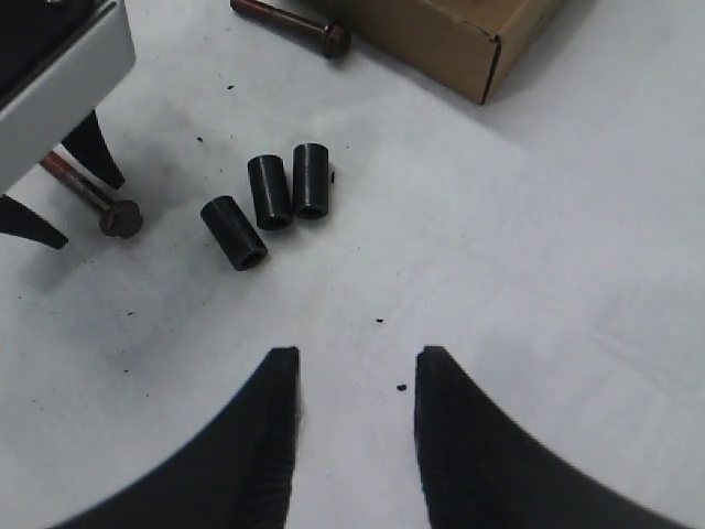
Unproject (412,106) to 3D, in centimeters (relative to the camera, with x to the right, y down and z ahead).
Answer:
(2.9, -7.1, 28.3)

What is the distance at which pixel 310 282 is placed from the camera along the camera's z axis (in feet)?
0.84

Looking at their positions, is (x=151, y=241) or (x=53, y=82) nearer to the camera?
(x=53, y=82)

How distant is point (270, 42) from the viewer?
302 millimetres

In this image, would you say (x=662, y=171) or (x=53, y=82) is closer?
(x=53, y=82)

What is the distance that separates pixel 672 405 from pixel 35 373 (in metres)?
0.28

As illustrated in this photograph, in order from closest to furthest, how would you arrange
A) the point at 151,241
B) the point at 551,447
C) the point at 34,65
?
the point at 34,65 → the point at 551,447 → the point at 151,241

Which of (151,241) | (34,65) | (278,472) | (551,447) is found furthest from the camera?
(151,241)

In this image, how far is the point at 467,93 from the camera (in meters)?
0.28

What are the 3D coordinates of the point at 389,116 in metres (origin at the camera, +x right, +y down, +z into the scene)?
(0.017, -0.066, 0.282)

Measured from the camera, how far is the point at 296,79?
11.55 inches

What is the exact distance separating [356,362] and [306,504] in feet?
0.20

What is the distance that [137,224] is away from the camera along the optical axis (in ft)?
0.89

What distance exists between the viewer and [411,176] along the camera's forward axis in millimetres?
271

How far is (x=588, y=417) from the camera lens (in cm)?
23.2

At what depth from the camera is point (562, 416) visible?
0.764 feet

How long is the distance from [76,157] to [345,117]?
0.13 metres

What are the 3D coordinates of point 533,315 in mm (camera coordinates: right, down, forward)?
(81, 34, 247)

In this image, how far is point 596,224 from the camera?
10.15 inches

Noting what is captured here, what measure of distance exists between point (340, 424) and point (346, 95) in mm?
167

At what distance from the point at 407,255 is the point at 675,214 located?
0.13m

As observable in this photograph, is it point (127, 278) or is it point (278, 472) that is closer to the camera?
point (278, 472)

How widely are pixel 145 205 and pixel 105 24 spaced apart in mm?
126
